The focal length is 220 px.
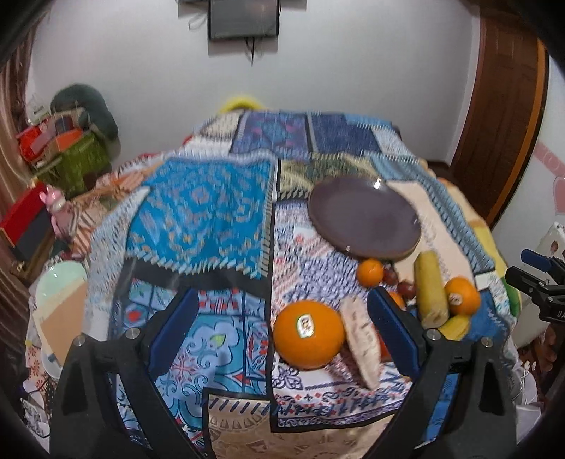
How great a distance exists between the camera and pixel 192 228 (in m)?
0.294

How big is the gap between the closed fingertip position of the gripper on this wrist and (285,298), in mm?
119

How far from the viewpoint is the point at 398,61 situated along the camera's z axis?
107.5 centimetres

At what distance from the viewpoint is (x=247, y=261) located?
10.54 inches

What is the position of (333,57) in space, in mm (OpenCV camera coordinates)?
(325, -1100, 1054)

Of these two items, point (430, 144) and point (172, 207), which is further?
point (430, 144)

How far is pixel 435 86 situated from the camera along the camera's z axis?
1.217 metres

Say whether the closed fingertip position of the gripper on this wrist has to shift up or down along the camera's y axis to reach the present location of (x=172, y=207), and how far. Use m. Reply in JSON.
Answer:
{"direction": "up", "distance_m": 0.065}

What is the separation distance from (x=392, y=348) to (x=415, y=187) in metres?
0.459

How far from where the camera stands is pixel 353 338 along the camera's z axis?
0.164 m

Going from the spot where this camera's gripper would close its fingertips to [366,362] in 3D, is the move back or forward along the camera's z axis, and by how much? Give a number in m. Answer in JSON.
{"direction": "forward", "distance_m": 0.020}

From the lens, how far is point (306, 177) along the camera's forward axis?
0.427 meters

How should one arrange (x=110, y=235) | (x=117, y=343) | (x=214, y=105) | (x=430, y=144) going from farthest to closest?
(x=430, y=144), (x=214, y=105), (x=110, y=235), (x=117, y=343)

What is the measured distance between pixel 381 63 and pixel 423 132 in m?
0.809

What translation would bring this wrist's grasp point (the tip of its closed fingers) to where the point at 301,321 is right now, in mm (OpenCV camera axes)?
(15, 42, 37)

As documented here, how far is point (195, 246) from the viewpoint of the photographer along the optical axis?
0.286 metres

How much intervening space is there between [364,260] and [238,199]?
0.731ft

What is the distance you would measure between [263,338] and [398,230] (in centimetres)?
26.5

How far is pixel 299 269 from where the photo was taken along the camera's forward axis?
0.264m

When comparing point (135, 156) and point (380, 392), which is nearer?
point (380, 392)

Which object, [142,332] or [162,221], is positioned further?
[162,221]

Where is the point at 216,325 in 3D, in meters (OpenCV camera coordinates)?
(-0.070, 0.102, 0.203)

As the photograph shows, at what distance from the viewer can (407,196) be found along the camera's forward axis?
0.399 metres

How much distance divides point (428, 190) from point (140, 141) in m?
1.597

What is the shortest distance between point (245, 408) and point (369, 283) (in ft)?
0.647

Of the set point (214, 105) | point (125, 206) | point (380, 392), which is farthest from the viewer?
point (214, 105)

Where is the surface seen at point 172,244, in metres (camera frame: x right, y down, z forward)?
(-0.153, 0.023, 0.273)
